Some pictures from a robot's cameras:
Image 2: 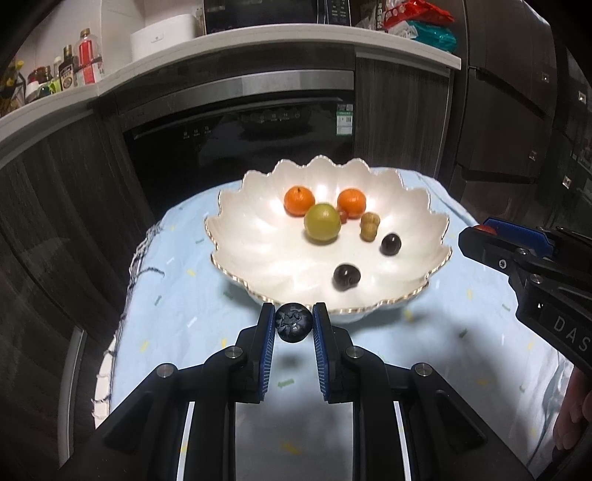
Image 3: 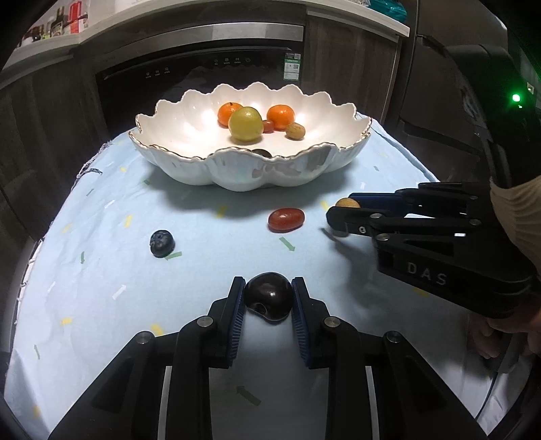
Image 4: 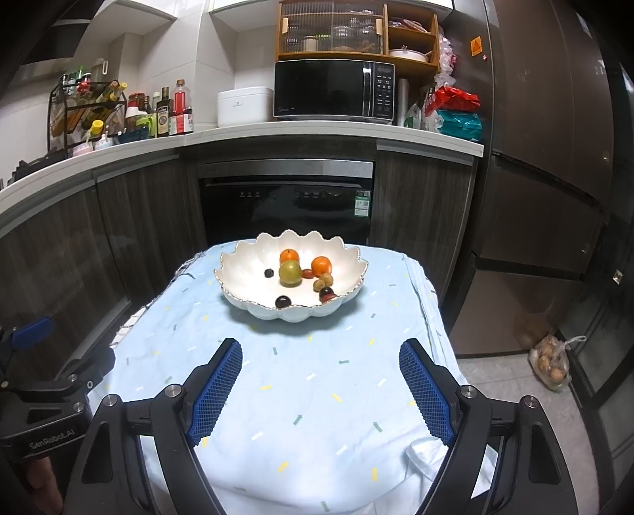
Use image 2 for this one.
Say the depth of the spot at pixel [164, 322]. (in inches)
Roughly 8.7 inches.
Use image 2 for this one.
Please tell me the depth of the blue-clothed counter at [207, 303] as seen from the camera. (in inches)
Its depth is about 9.4 inches.
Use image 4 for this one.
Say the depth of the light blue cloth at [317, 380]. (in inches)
The camera is 11.9 inches from the light blue cloth at [317, 380].
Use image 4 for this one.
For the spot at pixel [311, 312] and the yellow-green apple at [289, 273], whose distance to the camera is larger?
It's the yellow-green apple at [289, 273].
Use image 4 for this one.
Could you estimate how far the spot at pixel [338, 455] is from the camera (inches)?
Depth: 8.2 inches.
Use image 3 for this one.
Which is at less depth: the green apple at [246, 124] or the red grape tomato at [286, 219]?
Should be the red grape tomato.
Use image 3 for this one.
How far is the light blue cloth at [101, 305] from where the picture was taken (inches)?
4.4 inches.
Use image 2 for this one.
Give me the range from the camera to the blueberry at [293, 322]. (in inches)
Looks like 4.5 inches.
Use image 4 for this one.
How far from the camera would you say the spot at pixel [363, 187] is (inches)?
That's 27.1 inches.
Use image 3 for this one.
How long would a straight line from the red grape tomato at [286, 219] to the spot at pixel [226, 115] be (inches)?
Estimated: 8.6 inches.
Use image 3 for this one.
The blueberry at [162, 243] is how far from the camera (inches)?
Approximately 5.7 inches.
